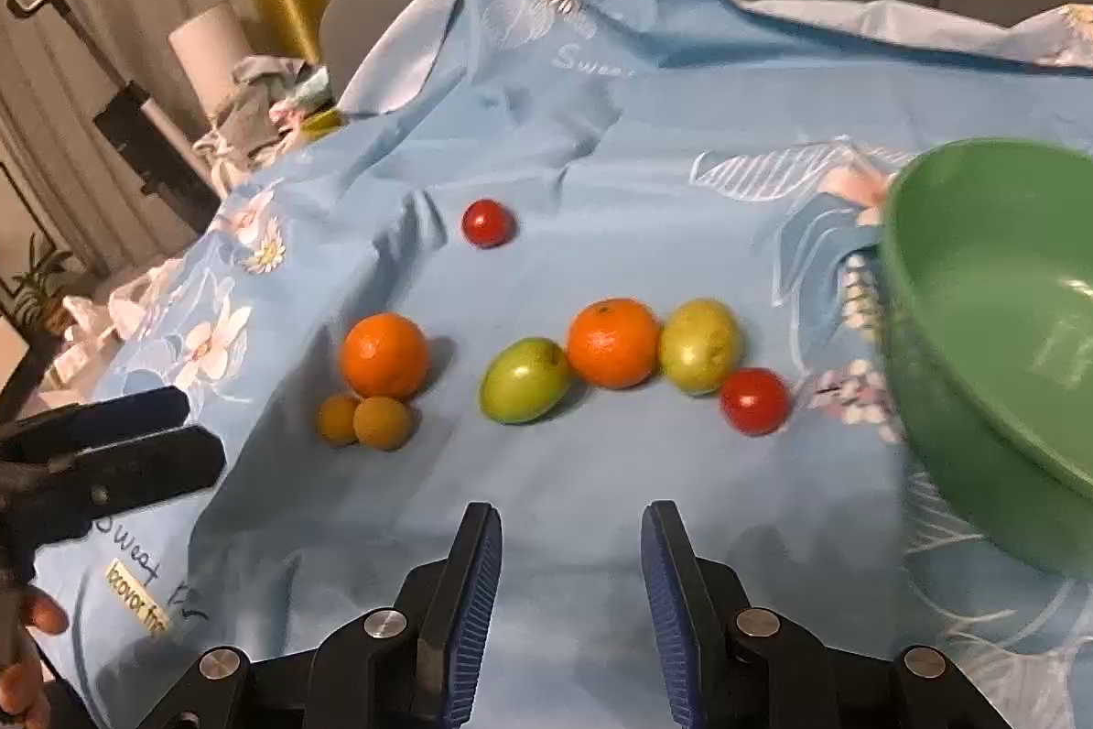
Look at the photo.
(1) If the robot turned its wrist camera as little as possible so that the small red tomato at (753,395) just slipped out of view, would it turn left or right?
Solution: left
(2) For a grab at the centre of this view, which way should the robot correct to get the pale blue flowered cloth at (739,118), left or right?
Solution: right
